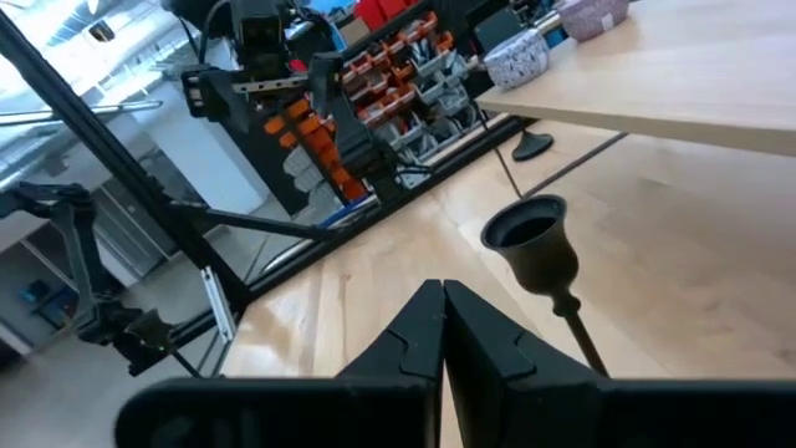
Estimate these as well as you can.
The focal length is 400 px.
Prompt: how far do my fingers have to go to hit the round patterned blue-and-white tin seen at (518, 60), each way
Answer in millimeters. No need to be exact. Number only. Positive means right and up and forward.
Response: [107, 70, 339]

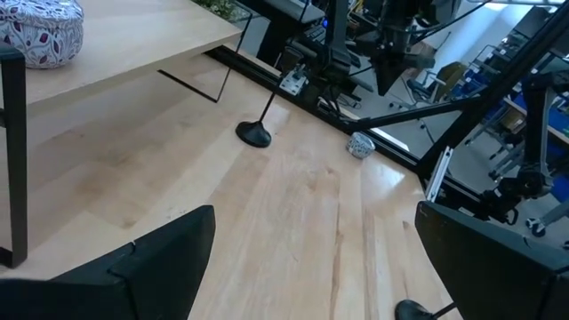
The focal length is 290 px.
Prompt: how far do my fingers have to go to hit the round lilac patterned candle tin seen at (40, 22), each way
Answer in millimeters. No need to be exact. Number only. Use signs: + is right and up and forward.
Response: [-151, 75, 83]

